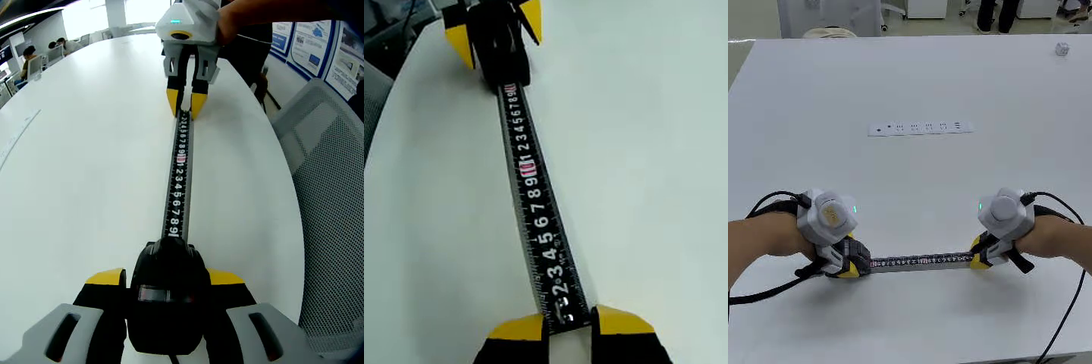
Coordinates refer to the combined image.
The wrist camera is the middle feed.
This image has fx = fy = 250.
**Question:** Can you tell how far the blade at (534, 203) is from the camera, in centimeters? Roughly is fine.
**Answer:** 15 centimeters.

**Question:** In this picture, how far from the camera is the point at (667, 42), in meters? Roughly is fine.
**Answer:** 0.25 meters.

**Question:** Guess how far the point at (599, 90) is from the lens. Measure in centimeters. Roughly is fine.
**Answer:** 21 centimeters.

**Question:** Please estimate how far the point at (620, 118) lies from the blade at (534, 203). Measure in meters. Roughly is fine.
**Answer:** 0.10 meters.

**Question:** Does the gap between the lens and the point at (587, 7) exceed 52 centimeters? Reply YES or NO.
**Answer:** NO.

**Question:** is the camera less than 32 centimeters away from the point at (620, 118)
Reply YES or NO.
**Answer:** YES.

